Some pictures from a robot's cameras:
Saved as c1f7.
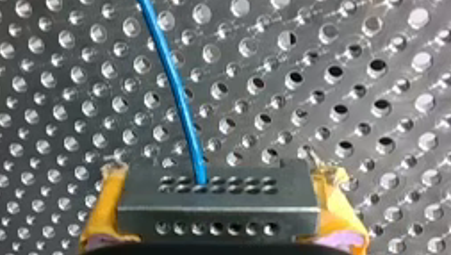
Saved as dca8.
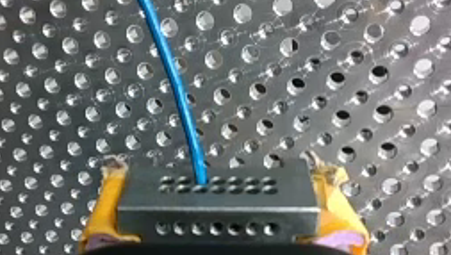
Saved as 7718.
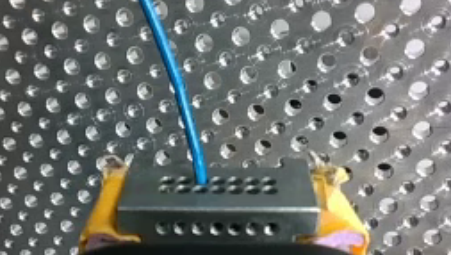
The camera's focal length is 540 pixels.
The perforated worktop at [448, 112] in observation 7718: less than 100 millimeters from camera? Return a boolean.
false

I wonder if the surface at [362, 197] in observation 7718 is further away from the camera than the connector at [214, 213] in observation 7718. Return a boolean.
true

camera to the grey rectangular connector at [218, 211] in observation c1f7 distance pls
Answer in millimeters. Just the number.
107

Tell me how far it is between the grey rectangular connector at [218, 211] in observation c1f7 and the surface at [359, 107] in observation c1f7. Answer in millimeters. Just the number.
204

